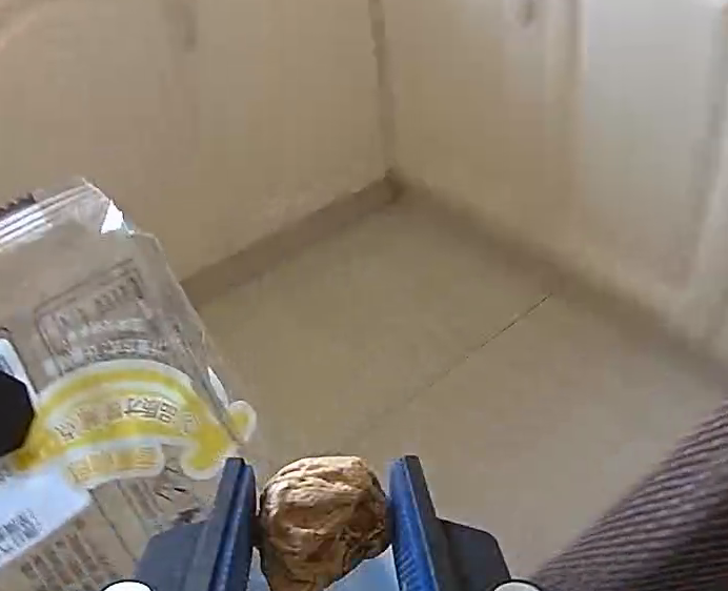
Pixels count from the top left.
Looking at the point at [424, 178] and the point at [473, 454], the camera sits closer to the point at [473, 454].
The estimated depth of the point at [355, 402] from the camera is 1.079 m.
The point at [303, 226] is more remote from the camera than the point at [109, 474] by 1.251 m.
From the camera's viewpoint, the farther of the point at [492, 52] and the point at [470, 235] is the point at [470, 235].
